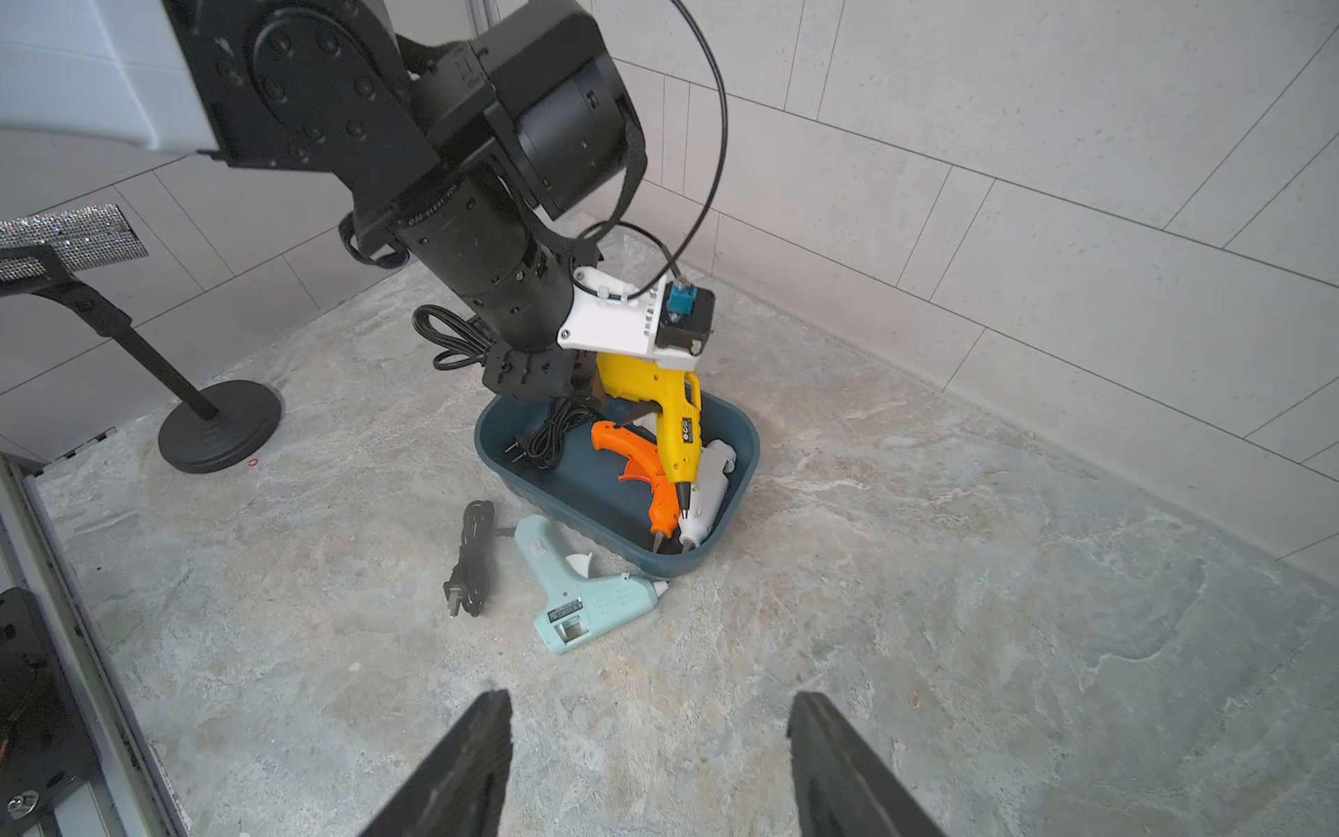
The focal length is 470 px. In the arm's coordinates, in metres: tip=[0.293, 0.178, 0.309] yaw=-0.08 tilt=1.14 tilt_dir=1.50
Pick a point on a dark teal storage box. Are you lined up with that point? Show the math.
Dark teal storage box: at (579, 483)
Spot straight below the gripper: (656, 810)
Error right in the picture: about -0.079 m
Error up in the picture: about 0.250 m
Picture right, in the arm's axes = (cos(yaw), sin(yaw)) = (cos(-0.08), sin(-0.08)) = (0.997, -0.080)
Picture up, in the arm's axes = (-sin(yaw), cos(yaw)) = (0.080, 0.997)
Move = error right * picture right + error up * picture up = -0.079 * (0.997, -0.080) + 0.250 * (0.080, 0.997) = (-0.059, 0.256) m
New position = tip + move = (0.293, 0.178) + (-0.059, 0.256) = (0.234, 0.434) m
Distance to move = sqrt((-0.059)^2 + 0.256^2) = 0.263 m
Lined up (within 0.02 m)? 0.263 >= 0.02, so no
